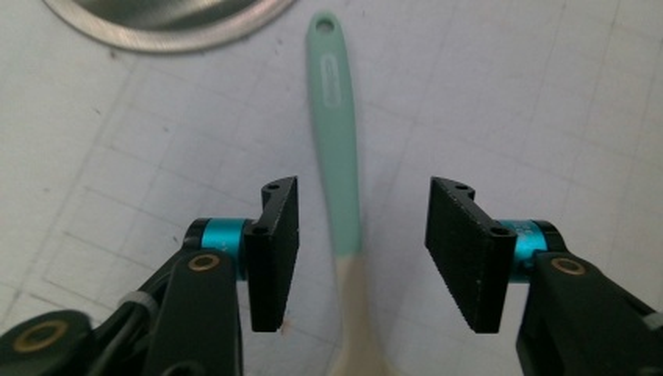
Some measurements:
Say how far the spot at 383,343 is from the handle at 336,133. 87 mm or so.
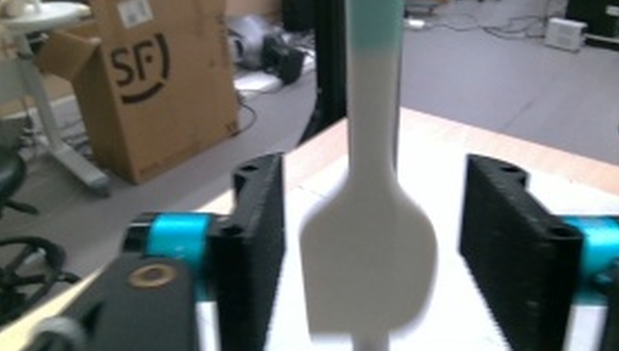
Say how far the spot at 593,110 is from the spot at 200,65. 1829 mm or so.
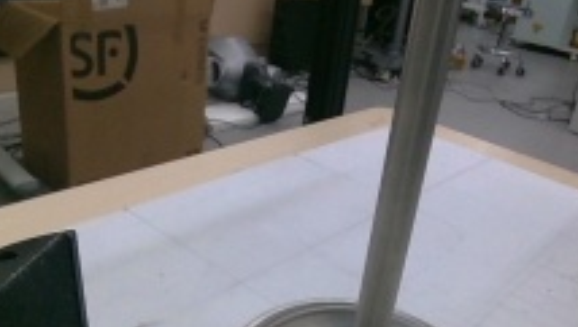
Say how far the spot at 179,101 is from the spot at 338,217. 1578 mm or so.
